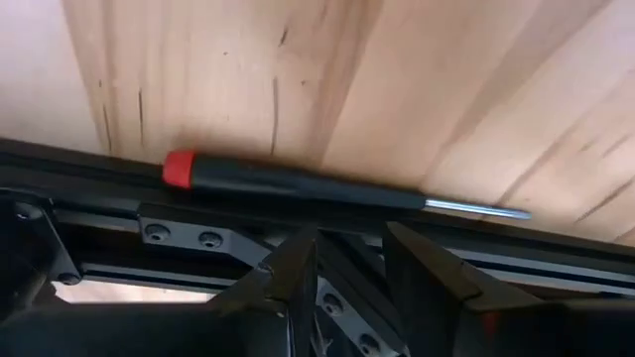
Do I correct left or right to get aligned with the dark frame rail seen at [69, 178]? left
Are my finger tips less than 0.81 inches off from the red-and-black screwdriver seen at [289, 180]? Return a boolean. False
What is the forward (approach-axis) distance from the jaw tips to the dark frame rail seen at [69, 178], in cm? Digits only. 1.4
